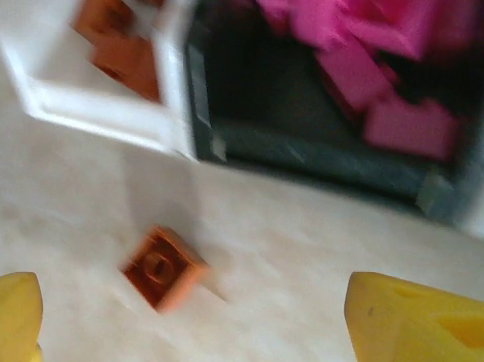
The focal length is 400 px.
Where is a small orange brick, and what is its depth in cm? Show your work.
Location: (165, 269)
Opposite edges: (141, 247), (187, 293)
Apparent size = sqrt((187 - 141)**2 + (293 - 247)**2) = 65 px
Physical size ~ 3.4 cm
Depth = focal length * physical size / apparent size = 400 * 3.4 / 65 = 20.9 cm
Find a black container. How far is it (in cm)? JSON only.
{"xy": [265, 114], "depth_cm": 22.6}
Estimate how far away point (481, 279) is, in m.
0.173
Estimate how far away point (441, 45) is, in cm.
17.3
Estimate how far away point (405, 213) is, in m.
0.164
